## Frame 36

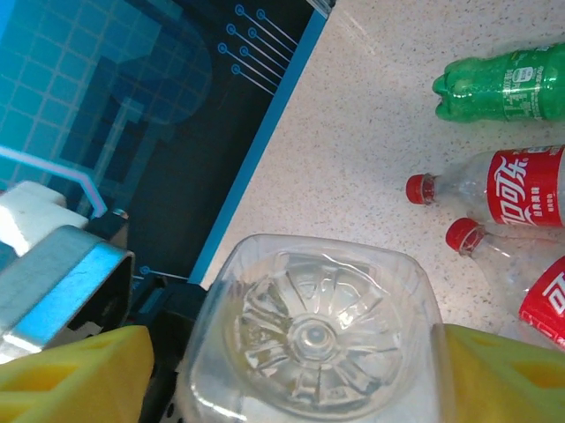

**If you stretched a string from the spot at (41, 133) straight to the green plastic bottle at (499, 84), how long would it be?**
0.603 m

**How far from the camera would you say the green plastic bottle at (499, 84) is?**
0.291 m

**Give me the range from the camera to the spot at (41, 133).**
0.524 m

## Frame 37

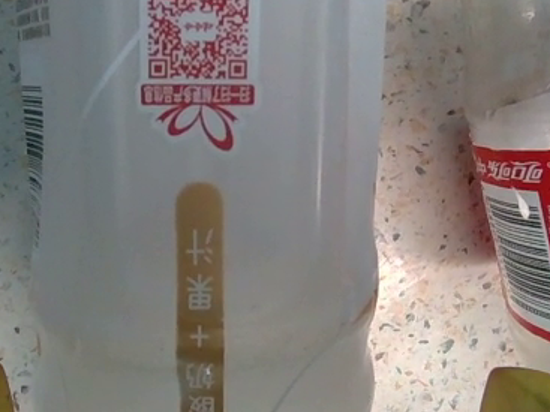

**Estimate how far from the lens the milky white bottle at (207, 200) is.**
0.082 m

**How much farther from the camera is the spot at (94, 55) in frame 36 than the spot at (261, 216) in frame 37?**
0.442 m

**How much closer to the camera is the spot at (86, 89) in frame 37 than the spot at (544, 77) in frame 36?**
0.185 m

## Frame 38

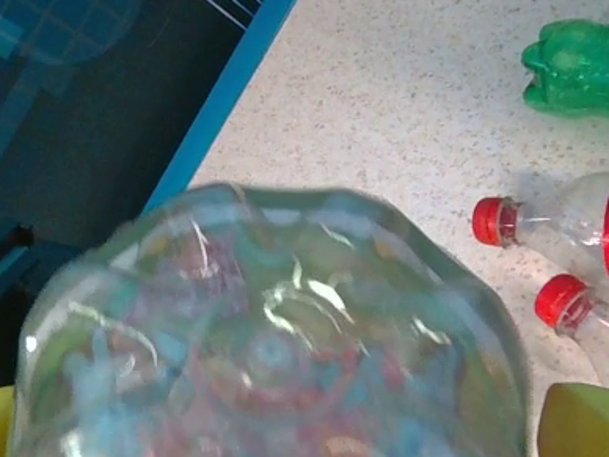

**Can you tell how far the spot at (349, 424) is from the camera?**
0.071 m

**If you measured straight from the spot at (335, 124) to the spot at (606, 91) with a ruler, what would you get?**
0.250 m

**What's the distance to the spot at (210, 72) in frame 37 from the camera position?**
0.078 m

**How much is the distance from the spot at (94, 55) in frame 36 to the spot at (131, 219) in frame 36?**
0.279 m

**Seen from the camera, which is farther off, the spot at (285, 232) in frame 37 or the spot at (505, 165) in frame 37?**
the spot at (505, 165) in frame 37

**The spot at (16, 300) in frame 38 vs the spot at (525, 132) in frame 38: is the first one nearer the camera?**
yep

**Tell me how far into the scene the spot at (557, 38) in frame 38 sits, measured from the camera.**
0.372 m

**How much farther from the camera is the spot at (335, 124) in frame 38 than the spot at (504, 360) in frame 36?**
0.484 m

